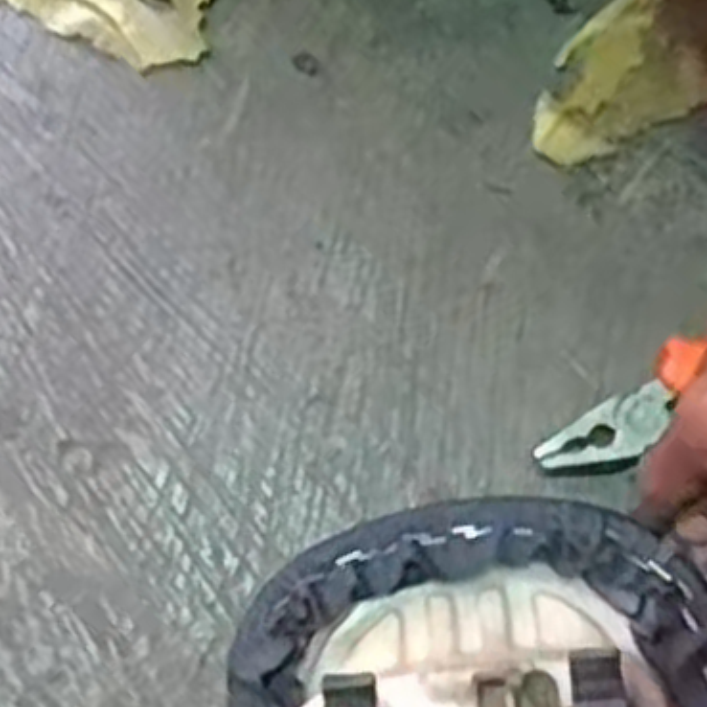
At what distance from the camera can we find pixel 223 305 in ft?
1.84

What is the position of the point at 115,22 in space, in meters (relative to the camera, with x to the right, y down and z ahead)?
(-0.106, -0.147, 0.579)

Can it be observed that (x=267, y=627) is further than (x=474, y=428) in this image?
No

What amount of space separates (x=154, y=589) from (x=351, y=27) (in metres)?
0.26

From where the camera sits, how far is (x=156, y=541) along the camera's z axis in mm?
537

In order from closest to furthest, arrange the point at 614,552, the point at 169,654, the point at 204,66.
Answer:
the point at 614,552
the point at 169,654
the point at 204,66

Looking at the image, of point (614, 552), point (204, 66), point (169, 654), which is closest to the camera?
point (614, 552)

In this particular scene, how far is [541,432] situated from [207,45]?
225mm

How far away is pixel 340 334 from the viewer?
558 mm

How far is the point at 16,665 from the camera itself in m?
0.52

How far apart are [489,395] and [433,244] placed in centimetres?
6.9

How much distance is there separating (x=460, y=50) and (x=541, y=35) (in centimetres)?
3.6

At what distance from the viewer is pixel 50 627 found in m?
0.53

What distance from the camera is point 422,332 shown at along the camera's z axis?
0.56 meters

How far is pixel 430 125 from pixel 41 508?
0.23m

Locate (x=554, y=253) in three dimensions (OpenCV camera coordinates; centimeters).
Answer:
(8.5, -4.2, 56.4)

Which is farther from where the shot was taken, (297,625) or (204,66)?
(204,66)

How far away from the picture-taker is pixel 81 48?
582 mm

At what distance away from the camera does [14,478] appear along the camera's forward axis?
21.29 inches

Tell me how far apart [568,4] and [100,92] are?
21.1 centimetres

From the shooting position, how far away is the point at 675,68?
57.1cm

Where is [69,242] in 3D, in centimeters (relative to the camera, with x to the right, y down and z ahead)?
(-12.3, -4.8, 56.4)

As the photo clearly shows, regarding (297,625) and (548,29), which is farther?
(548,29)
